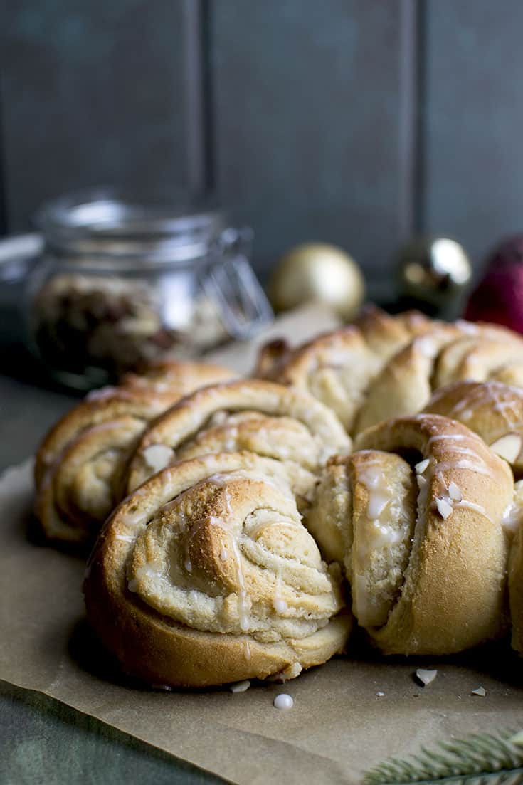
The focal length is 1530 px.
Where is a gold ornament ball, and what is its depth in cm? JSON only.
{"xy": [317, 280], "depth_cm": 76.2}
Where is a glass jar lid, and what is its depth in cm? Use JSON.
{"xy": [129, 228], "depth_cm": 67.0}
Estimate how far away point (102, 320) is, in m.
0.66
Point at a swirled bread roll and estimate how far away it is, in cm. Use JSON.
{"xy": [213, 578], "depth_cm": 44.8}
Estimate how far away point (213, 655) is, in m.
0.45
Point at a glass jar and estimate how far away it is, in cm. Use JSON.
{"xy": [136, 287], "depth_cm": 66.7}
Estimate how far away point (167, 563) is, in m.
0.45
